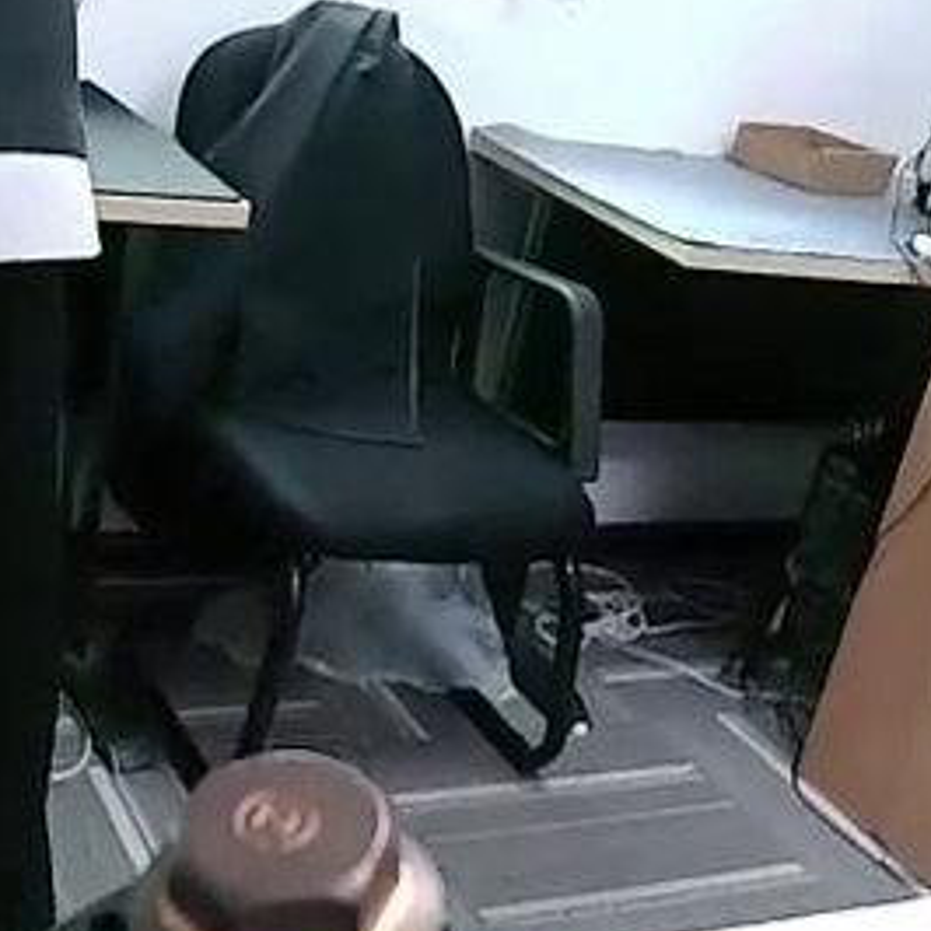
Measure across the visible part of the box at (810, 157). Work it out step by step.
Physical span ≈ 21.2 cm
Endpoints: (737, 133), (890, 184)
Span in pixels = sqrt((890 - 737)^2 + (184 - 133)^2) = 161 px
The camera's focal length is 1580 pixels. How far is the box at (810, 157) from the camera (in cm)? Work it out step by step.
Depth = focal length * physical span / span in pixels = 1580 * 21.2 / 161 = 208.0 cm
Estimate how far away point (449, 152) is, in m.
1.855
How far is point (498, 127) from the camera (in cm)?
200.5
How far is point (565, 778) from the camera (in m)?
1.908
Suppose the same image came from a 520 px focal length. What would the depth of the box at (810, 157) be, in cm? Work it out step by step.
Depth = focal length * physical span / span in pixels = 520 * 21.2 / 161 = 68.5 cm
